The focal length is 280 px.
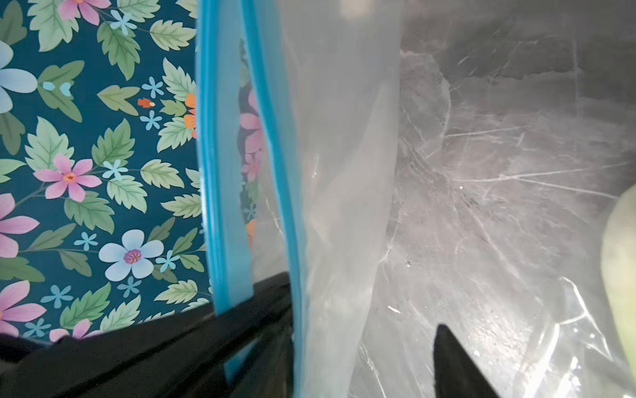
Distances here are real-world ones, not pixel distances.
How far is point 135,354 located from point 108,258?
1.820 feet

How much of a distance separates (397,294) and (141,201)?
484mm

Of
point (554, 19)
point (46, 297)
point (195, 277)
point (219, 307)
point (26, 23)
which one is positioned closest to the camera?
point (219, 307)

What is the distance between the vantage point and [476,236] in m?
0.229

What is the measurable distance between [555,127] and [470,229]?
97mm

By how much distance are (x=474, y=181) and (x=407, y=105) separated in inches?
4.05

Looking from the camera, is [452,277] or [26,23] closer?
[452,277]

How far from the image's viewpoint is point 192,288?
0.653 meters

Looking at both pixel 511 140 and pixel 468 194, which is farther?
pixel 468 194

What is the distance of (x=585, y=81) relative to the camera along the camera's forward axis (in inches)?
6.47

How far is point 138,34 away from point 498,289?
608 millimetres

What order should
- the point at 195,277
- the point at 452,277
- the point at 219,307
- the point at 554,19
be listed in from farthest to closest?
the point at 195,277 > the point at 452,277 > the point at 554,19 > the point at 219,307

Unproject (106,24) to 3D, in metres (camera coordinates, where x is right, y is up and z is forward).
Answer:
(-0.323, 0.254, 0.470)

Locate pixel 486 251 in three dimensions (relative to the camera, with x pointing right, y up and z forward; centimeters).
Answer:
(14.1, -4.0, 22.3)

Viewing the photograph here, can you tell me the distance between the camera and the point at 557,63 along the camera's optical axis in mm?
176

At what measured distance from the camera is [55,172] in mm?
488

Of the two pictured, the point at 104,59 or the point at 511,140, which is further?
the point at 104,59

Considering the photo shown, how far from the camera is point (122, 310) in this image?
590mm

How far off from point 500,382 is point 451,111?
214 mm

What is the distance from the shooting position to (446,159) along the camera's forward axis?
9.81 inches

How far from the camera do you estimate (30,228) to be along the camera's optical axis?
1.614ft

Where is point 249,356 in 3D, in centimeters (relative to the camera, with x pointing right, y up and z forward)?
(-2.1, -4.6, 9.6)

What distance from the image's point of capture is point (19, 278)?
1.644 feet
